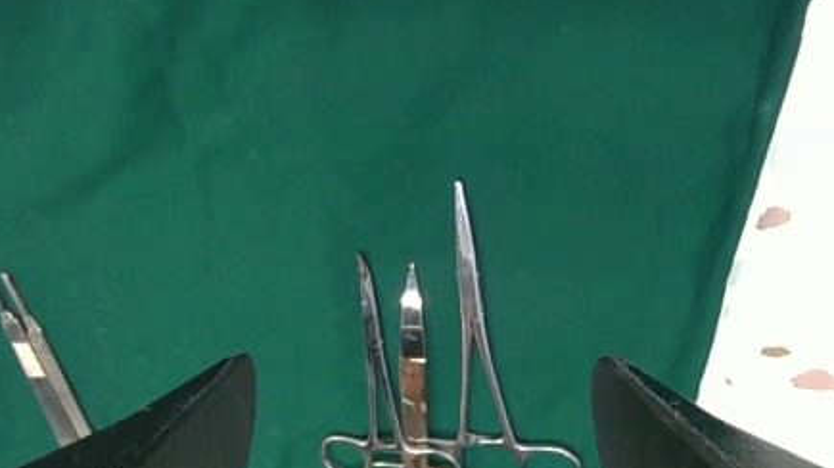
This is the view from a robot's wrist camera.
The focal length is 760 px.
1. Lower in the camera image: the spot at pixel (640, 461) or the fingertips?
the spot at pixel (640, 461)
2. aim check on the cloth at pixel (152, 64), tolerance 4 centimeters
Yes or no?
no
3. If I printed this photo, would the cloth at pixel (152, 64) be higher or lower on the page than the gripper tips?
higher
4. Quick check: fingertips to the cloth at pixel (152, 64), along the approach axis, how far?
~0.121 meters
